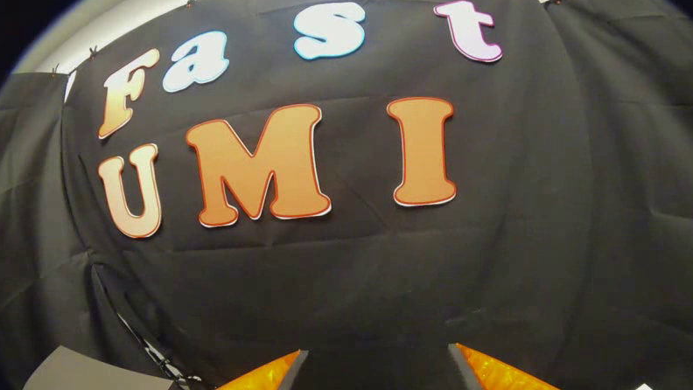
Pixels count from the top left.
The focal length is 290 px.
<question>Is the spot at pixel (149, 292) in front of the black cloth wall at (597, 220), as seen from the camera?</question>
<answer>No.</answer>
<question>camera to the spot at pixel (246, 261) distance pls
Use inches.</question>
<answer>Approximately 30.7 inches.</answer>
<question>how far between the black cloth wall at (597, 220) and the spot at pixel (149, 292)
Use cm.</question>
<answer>Approximately 164.8 centimetres.</answer>
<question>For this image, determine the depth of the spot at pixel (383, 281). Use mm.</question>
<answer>Approximately 761 millimetres.</answer>
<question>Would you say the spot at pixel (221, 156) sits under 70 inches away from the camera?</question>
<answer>Yes.</answer>
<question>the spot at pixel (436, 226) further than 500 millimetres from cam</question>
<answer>Yes.</answer>
